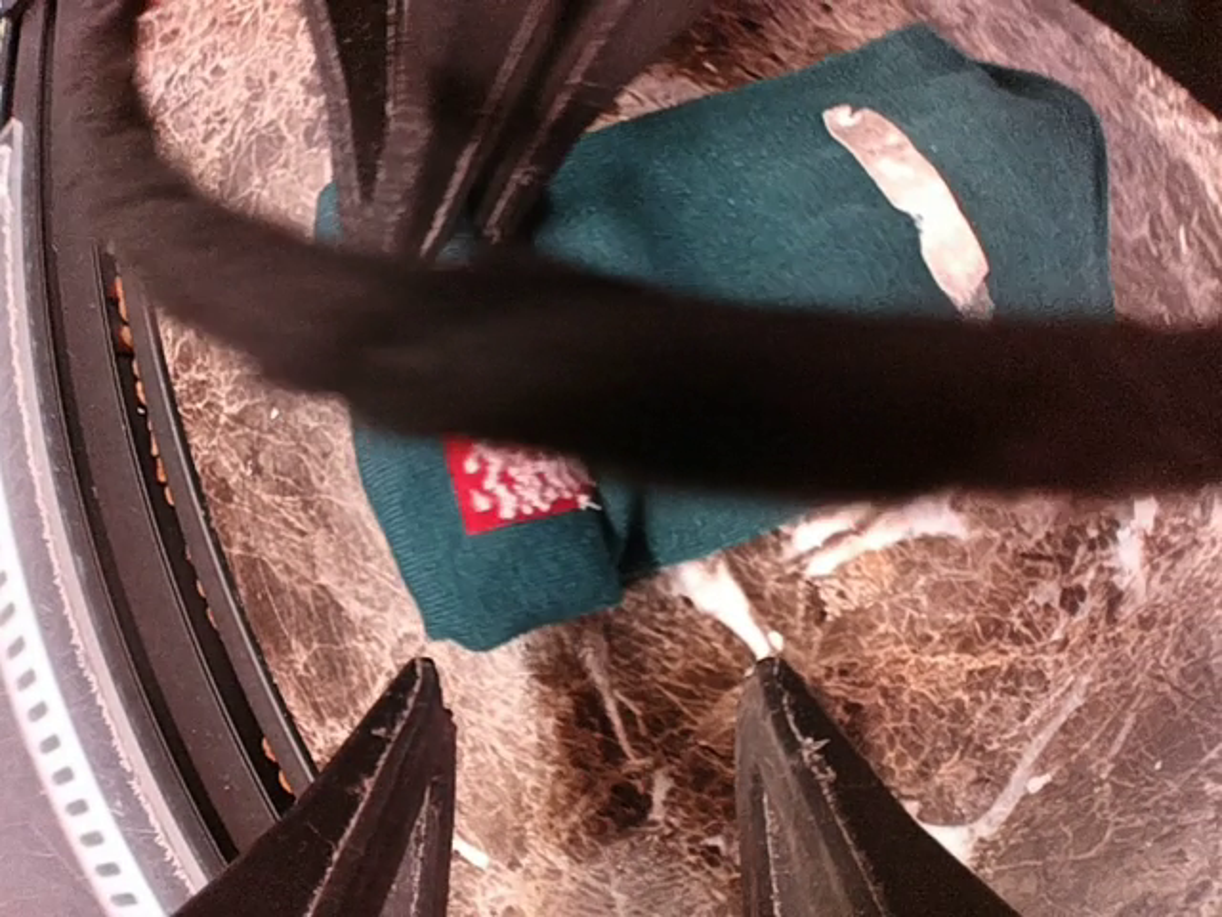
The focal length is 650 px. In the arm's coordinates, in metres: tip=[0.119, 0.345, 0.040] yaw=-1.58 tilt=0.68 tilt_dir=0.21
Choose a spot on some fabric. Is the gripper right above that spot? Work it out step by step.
Fabric: at (732, 195)
Where the gripper would land: (633, 640)
Offset right in the picture ≈ 0.018 m
Offset up in the picture ≈ 0.077 m
Picture right, in the arm's axes = (cos(yaw), sin(yaw)) = (cos(-1.58), sin(-1.58)) = (-0.009, -1.000)
Picture up, in the arm's axes = (-sin(yaw), cos(yaw)) = (1.000, -0.009)
Move = offset right · picture right + offset up · picture up = 0.018 · (-0.009, -1.000) + 0.077 · (1.000, -0.009) = (0.077, -0.019) m
Target = tip + move = (0.119, 0.345) + (0.077, -0.019) = (0.196, 0.326) m
Distance to move = √(0.077² + (-0.019)²) = 0.079 m
Lined up (within 0.02 m)? 0.079 ≥ 0.02, so no
